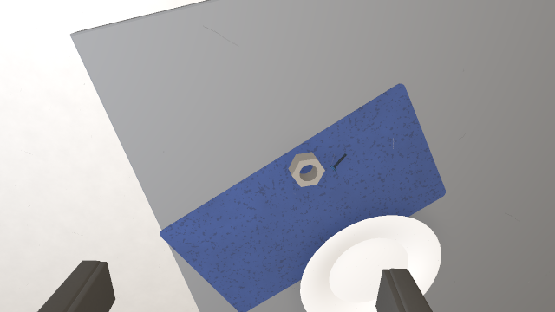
| the spot at pixel <242, 25> fingertip range (inches) | 12.5 |
| hand lateral shift for the bolt (inches) | right by 3.6 |
| lateral correction for the nut | right |
| the bolt forward separation from the jaw tips along the approach axis (inches) | 13.1 |
| TCP approach offset of the nut (inches) | 12.6 |
| forward TCP travel left to the spot at pixel <205, 198> (inches) | 11.9 |
